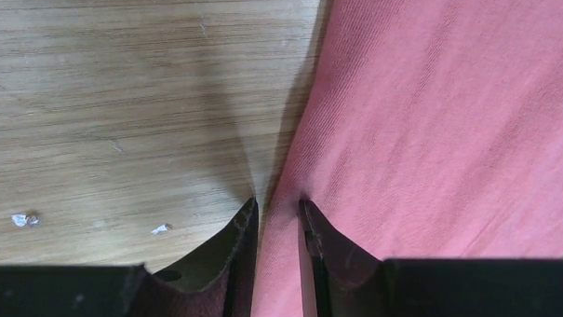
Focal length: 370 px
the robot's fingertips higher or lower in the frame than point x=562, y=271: Higher
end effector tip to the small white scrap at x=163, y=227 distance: 47 mm
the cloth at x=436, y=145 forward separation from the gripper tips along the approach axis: 23 mm
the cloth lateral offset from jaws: Right 68 mm
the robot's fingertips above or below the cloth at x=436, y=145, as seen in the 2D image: Below
